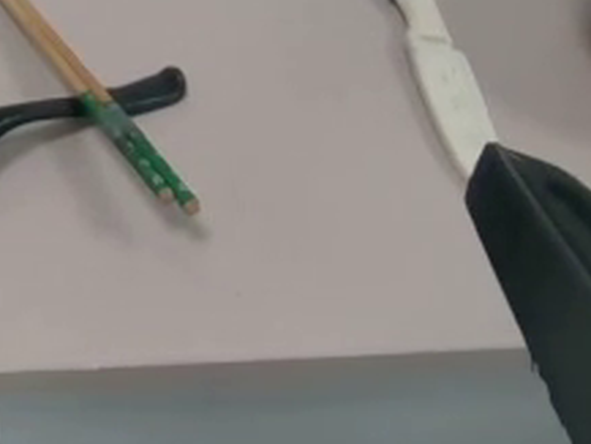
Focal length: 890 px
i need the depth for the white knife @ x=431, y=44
About 457 mm
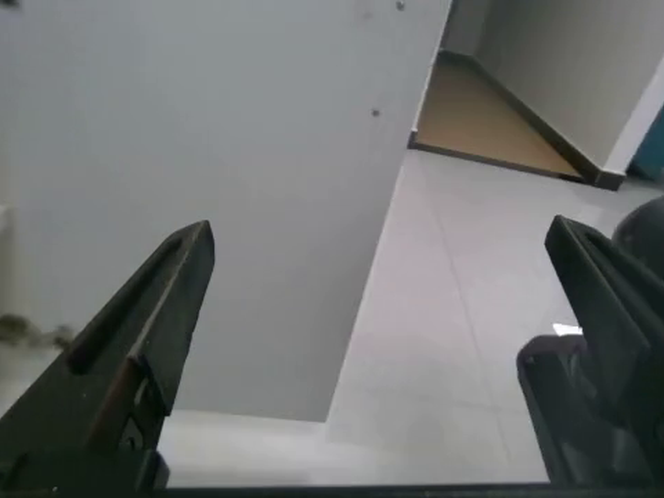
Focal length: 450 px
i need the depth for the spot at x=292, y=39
About 414 mm
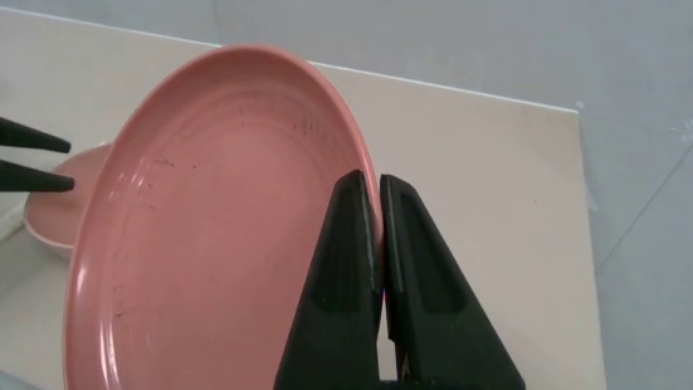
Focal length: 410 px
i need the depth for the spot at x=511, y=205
About 512 mm
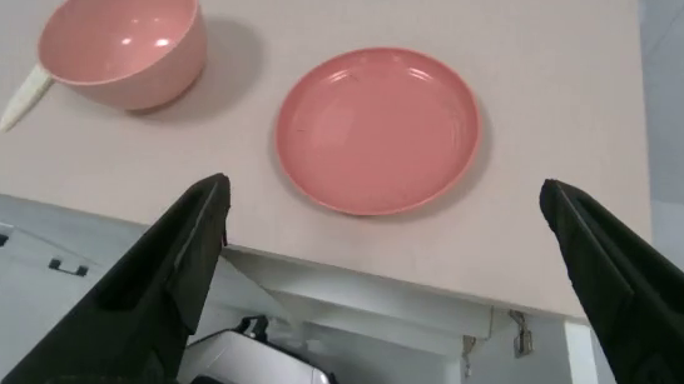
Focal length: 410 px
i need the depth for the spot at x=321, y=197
About 335 mm
